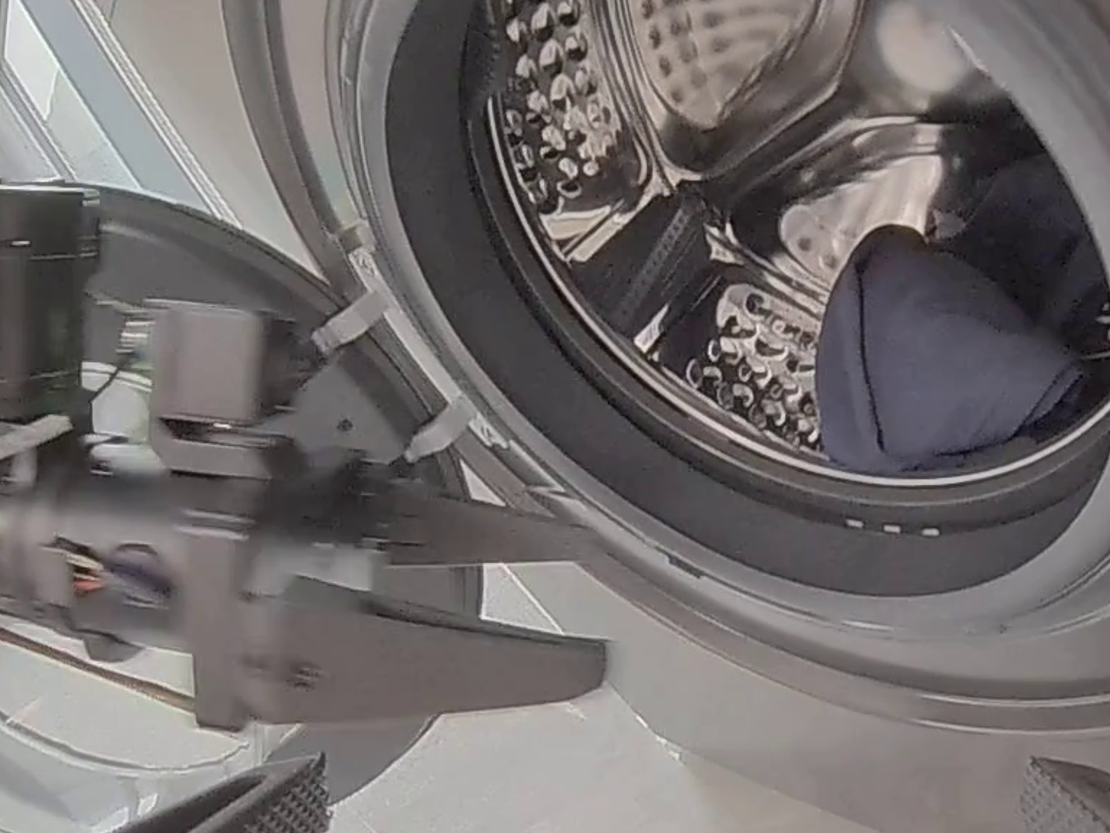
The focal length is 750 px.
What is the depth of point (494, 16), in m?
0.280
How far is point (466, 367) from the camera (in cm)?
36.5
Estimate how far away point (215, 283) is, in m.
0.324
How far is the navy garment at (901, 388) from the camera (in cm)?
38.4
